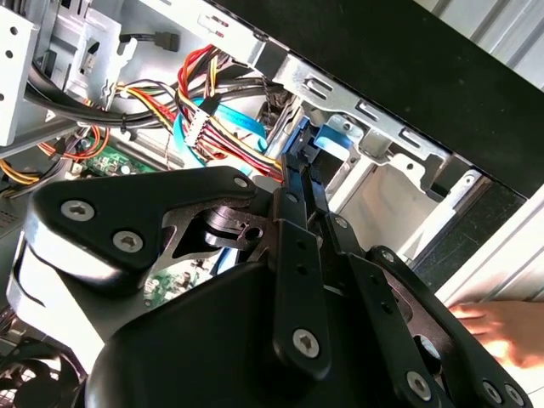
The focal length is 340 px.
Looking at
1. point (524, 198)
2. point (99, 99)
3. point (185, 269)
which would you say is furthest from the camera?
point (185, 269)

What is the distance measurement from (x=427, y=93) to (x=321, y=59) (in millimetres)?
43

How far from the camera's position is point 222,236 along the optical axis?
0.372 ft

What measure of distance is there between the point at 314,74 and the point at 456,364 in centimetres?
10.7

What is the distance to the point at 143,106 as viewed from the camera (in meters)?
0.302

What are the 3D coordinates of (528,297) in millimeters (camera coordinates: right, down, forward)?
(288, 106, 372)

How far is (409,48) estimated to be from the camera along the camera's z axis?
0.400 feet

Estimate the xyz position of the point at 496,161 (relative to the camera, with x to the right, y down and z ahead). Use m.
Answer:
(0.093, -0.017, 0.137)

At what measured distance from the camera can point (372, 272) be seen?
10.0cm

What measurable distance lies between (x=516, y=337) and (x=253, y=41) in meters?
0.393

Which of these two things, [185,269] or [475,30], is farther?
[185,269]

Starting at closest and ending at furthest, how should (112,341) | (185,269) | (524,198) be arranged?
(112,341), (524,198), (185,269)

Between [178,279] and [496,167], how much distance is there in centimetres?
31.3

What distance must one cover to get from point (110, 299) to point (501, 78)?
0.148 metres

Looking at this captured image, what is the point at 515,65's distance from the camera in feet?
0.914

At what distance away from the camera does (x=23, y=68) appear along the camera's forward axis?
0.468ft

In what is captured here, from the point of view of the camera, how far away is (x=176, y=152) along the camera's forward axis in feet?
1.035

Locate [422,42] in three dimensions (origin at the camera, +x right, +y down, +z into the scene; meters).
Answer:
(0.055, -0.058, 0.121)

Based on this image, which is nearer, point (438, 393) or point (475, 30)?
point (438, 393)

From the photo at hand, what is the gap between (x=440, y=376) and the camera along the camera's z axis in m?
0.088

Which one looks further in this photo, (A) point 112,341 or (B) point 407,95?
(B) point 407,95

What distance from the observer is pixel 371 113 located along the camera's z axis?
0.137 meters

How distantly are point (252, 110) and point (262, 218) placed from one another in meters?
0.199
